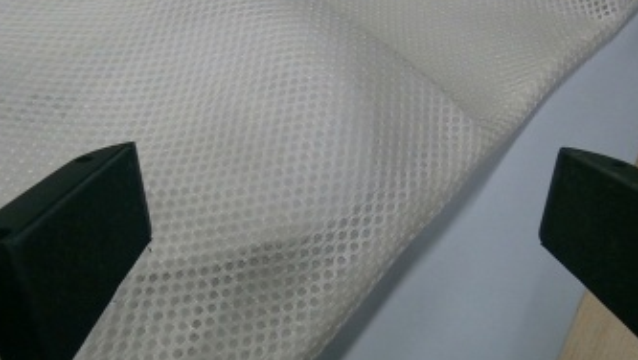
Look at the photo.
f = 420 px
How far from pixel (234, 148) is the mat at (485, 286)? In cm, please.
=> 10.6 cm
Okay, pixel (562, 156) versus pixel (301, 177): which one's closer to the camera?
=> pixel (562, 156)
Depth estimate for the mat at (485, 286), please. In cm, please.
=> 15.1 cm
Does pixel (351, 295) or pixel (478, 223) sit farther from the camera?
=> pixel (478, 223)
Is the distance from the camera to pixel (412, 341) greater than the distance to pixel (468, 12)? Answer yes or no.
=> no
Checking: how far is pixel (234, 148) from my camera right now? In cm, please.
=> 15.9 cm
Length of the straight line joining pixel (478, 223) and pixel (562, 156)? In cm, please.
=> 8.1 cm
